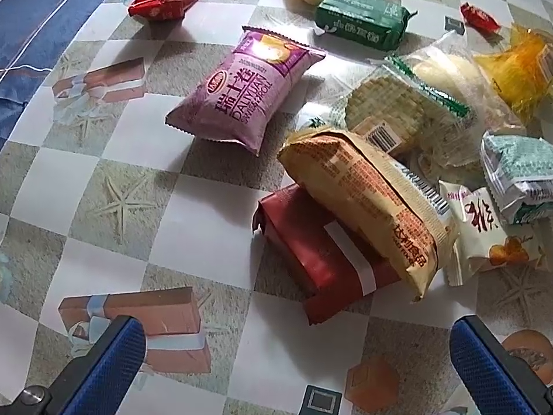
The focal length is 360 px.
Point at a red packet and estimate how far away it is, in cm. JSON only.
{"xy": [334, 266], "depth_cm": 17.4}
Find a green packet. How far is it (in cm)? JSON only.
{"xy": [360, 17], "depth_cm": 25.2}
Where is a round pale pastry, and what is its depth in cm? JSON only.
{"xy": [386, 99], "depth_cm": 20.9}
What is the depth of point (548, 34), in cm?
30.0
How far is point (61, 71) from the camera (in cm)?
26.4
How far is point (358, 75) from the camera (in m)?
0.259
